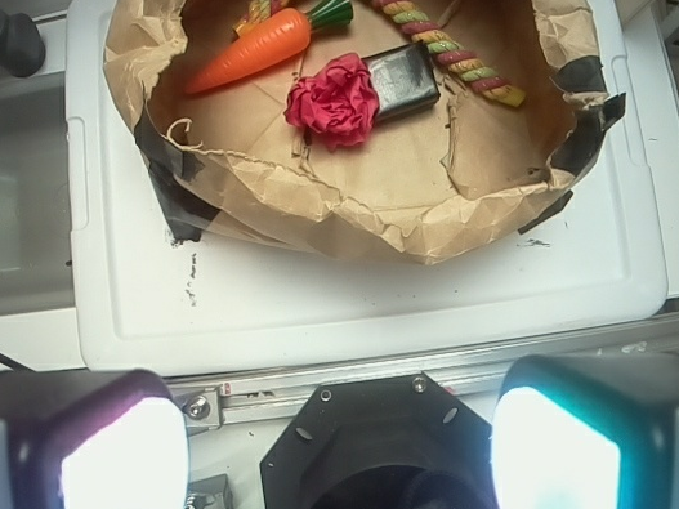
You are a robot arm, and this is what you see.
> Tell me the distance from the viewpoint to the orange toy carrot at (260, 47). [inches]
11.0 inches
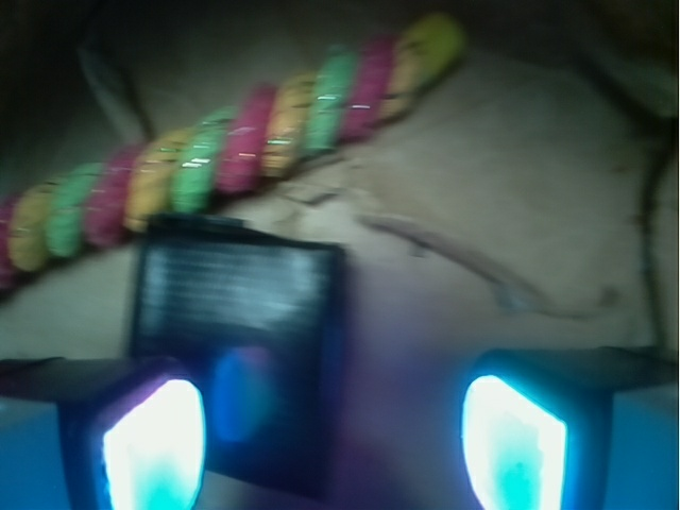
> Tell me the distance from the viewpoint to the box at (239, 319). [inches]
2.6 inches
